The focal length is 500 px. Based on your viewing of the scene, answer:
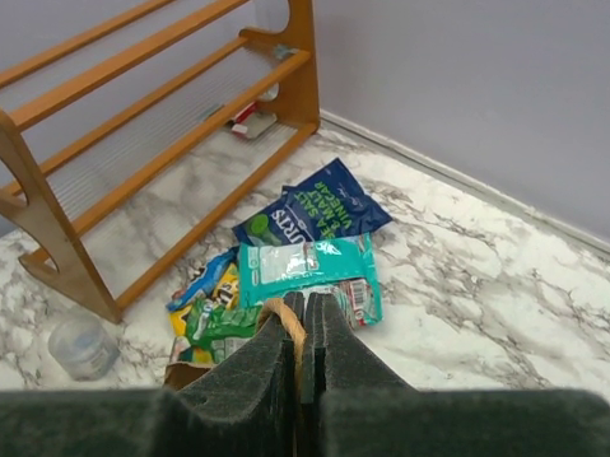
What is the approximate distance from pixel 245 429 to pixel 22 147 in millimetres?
487

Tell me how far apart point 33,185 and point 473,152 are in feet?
1.950

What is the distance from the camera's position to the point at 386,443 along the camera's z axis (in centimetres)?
3.1

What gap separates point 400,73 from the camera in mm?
788

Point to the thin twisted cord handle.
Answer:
(294, 327)

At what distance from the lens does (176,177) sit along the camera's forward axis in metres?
0.853

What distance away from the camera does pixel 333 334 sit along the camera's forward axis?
0.344 feet

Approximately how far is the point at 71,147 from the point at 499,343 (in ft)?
1.915

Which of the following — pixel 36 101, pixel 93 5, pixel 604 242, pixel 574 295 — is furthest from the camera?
pixel 93 5

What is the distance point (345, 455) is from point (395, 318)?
59.8 centimetres

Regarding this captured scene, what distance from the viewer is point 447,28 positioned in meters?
0.687

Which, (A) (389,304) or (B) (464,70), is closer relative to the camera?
(A) (389,304)

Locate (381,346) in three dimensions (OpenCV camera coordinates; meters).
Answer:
(0.090, 0.139, 0.584)

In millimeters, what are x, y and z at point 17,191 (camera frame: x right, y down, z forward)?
(-337, -43, 602)

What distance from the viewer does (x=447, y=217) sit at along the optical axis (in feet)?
2.403

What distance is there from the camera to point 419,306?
24.44 inches

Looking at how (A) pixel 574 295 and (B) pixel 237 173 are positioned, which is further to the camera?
(B) pixel 237 173

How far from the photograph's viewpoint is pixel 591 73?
578mm
